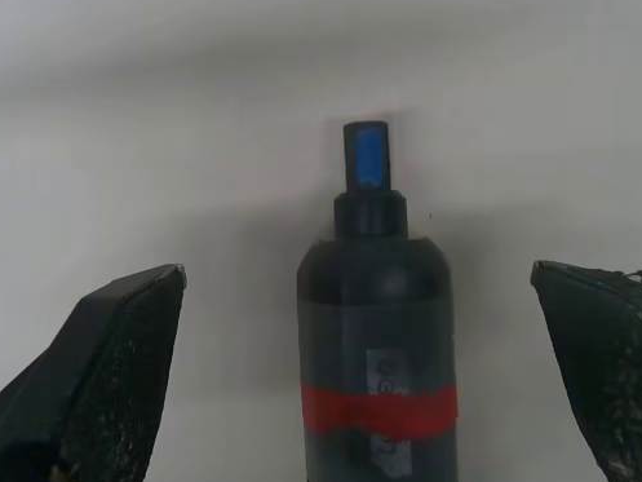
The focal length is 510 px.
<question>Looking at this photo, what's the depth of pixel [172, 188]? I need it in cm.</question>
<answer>14.5 centimeters</answer>
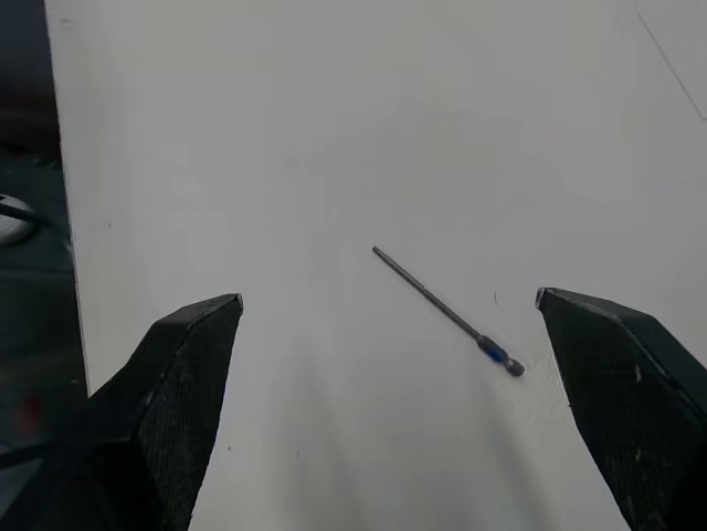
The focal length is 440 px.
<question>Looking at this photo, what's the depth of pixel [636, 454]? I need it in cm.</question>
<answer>6.7 centimeters</answer>
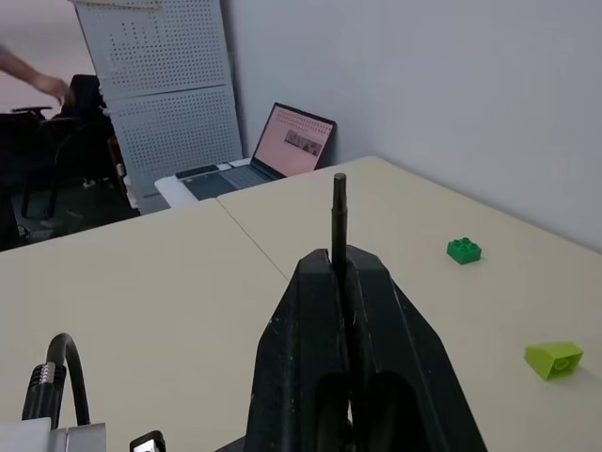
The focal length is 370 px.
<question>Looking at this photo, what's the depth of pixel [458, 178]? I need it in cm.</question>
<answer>74.2 centimeters</answer>
